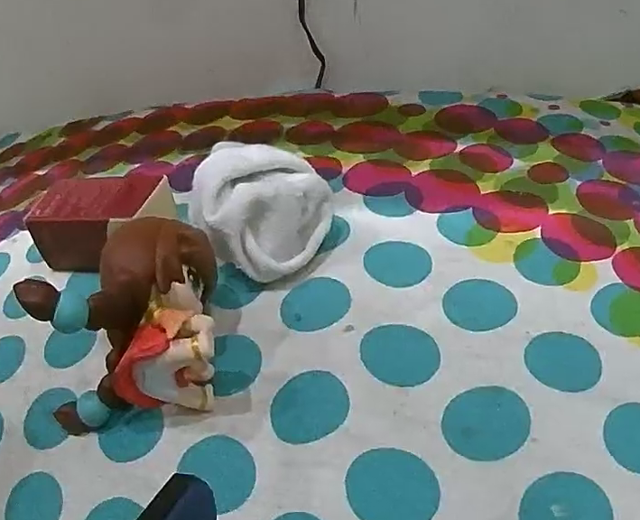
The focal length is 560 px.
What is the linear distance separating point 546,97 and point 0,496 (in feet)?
1.031

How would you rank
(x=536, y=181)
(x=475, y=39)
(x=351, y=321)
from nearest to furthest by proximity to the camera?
(x=351, y=321) < (x=536, y=181) < (x=475, y=39)

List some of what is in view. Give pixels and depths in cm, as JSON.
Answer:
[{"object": "dark red box", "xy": [90, 225], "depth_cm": 20.2}, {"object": "brown-haired figurine", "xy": [158, 320], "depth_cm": 14.9}, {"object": "rolled white sock", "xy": [266, 211], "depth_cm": 18.7}]

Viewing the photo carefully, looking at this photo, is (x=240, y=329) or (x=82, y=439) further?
(x=240, y=329)

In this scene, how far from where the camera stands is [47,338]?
197 millimetres

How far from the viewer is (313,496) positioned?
0.441 ft

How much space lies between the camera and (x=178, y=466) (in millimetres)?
148

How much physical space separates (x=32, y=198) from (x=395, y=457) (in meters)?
0.250

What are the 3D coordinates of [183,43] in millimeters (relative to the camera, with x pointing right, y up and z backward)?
(-87, 130, -314)

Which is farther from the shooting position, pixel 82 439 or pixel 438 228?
pixel 438 228

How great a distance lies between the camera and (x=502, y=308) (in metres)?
0.173

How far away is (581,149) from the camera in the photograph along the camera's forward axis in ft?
0.788

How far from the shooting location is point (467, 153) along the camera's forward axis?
24.7 centimetres

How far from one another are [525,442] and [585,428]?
0.059 ft

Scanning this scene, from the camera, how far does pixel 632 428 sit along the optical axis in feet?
0.429

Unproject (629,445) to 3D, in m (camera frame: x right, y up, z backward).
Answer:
(0.083, -0.050, -0.127)

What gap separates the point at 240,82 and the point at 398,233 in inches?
6.78

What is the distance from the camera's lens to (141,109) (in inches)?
13.59
